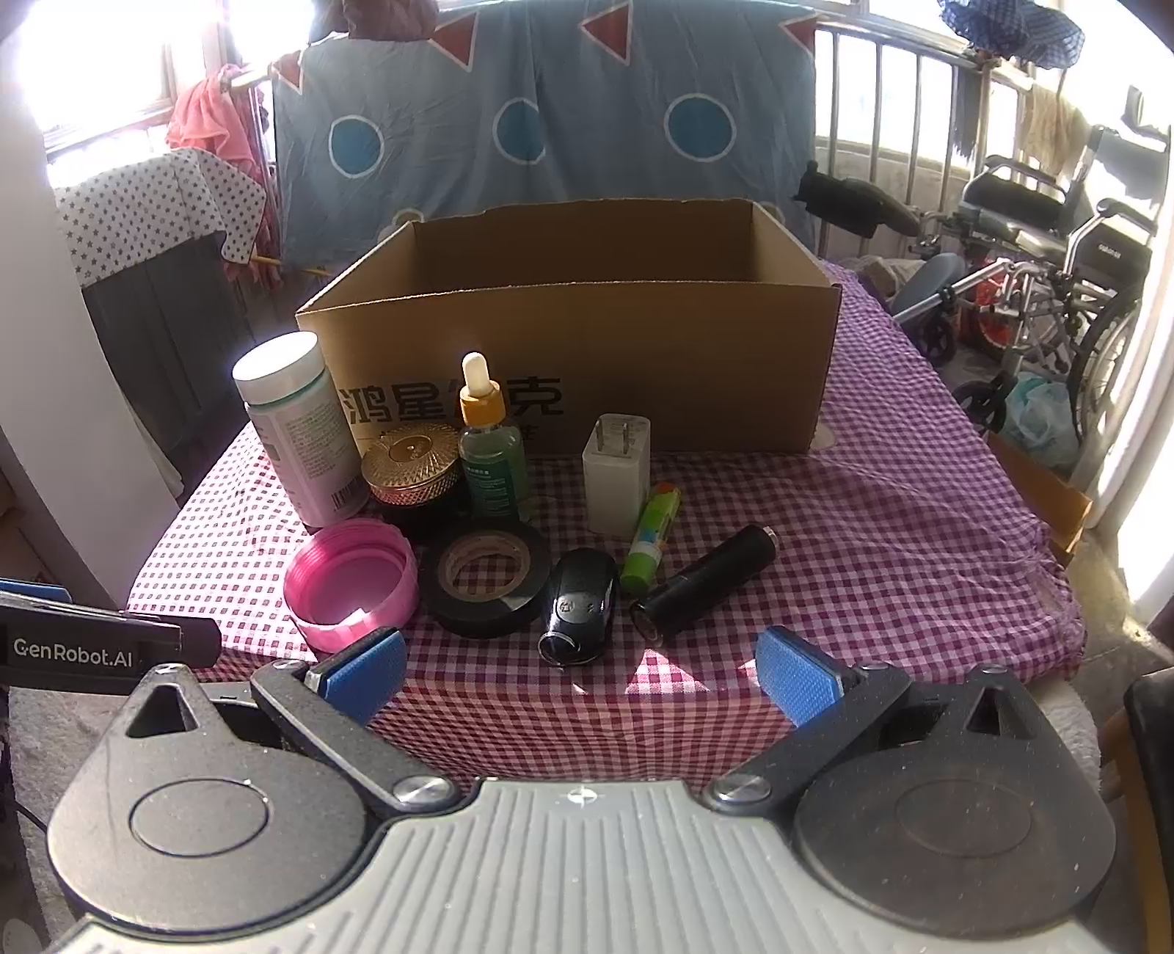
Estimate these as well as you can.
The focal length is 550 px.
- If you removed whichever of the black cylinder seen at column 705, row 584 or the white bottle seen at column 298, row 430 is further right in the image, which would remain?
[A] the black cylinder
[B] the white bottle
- B
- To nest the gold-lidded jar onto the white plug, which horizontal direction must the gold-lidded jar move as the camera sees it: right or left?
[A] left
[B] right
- B
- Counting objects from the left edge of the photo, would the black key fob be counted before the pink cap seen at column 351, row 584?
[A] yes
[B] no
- B
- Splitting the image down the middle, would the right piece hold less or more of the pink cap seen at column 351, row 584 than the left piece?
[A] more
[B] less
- B
